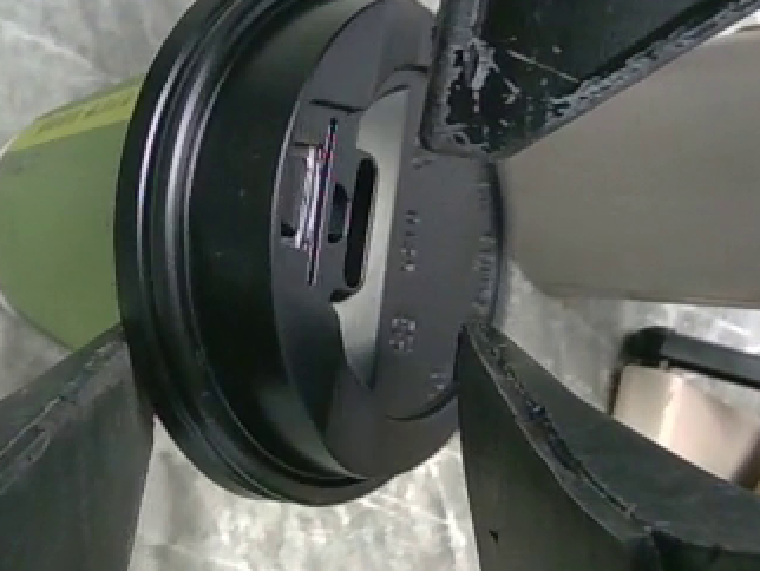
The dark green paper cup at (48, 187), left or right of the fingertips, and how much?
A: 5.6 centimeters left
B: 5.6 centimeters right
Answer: A
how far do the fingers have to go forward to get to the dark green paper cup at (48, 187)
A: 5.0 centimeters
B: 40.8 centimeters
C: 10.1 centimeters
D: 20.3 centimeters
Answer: A
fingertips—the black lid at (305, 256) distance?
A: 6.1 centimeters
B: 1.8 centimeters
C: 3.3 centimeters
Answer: B
